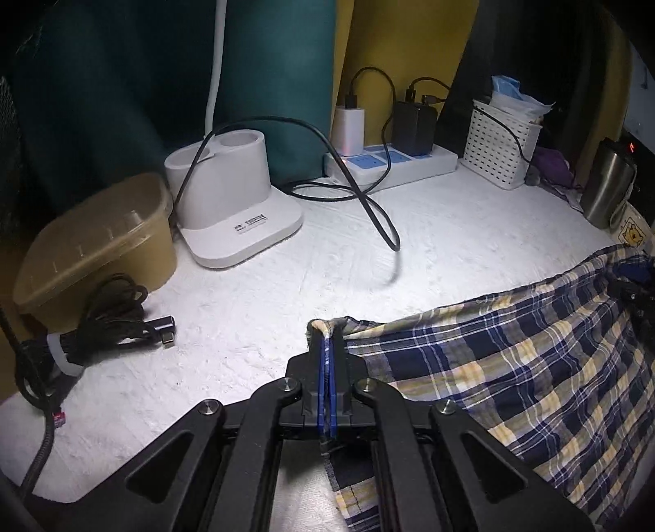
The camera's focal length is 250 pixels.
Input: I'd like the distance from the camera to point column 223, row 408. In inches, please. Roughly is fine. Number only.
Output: 3
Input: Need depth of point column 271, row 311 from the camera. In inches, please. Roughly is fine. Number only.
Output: 6
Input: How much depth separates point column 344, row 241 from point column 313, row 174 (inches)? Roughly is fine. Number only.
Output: 2
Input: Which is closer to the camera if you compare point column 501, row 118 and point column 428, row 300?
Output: point column 428, row 300
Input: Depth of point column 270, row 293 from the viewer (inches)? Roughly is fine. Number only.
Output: 6
